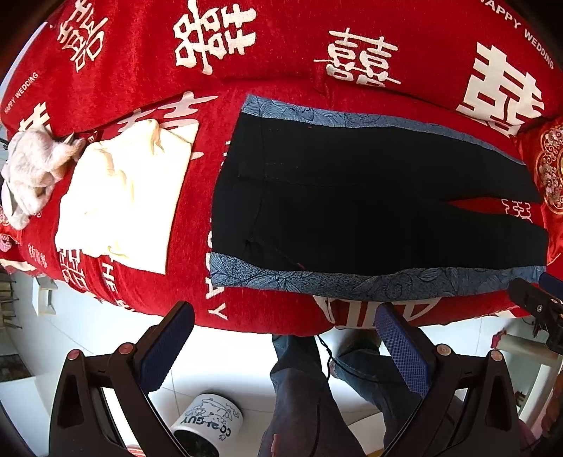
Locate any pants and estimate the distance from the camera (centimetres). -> (369, 207), 30 cm
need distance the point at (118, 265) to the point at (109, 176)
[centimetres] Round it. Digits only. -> 21
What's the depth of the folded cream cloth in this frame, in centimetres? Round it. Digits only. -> 35
